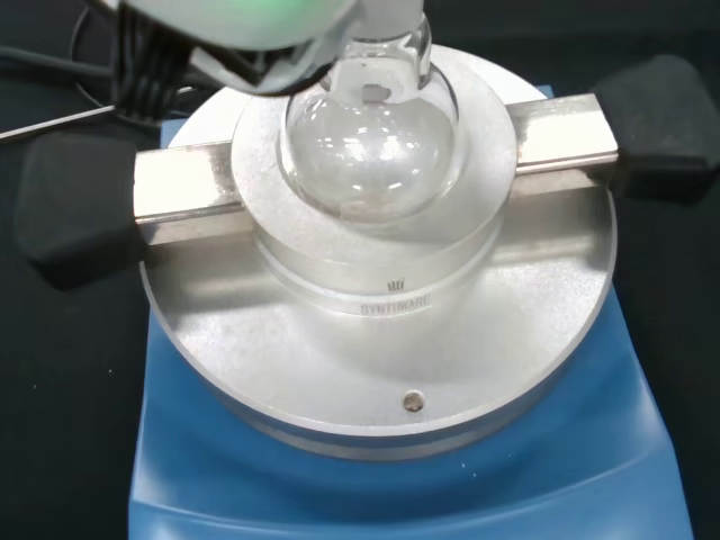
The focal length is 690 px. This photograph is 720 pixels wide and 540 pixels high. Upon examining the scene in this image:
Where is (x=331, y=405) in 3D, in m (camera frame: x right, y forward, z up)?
(-0.009, 0.183, -0.036)

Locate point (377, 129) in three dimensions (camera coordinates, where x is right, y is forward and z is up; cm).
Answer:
(0.4, 17.5, 3.6)

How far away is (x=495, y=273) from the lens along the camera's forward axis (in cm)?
20.3

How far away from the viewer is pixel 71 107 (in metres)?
0.376

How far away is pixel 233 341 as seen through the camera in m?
0.193

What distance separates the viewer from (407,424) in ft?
0.592

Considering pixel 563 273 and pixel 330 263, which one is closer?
pixel 330 263

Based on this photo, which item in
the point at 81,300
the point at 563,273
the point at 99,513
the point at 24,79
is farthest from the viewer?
the point at 24,79

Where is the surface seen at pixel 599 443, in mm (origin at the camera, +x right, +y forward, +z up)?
(71, 209, -52)

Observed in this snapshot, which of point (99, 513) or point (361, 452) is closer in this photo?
point (361, 452)

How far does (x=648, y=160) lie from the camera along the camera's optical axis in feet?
0.630

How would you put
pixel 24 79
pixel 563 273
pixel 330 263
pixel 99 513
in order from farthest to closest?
pixel 24 79 → pixel 99 513 → pixel 563 273 → pixel 330 263

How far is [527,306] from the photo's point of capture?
0.649 feet

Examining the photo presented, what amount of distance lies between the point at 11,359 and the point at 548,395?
21.0 cm

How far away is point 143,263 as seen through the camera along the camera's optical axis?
0.206 meters

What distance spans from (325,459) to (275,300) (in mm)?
52

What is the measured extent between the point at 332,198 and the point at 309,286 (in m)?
0.026

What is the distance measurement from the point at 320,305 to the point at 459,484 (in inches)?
2.66

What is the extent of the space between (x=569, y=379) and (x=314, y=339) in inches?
3.39

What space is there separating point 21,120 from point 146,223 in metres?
0.228

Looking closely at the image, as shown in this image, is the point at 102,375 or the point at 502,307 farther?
the point at 102,375

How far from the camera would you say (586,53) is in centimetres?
37.7

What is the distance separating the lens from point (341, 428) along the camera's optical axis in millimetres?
180
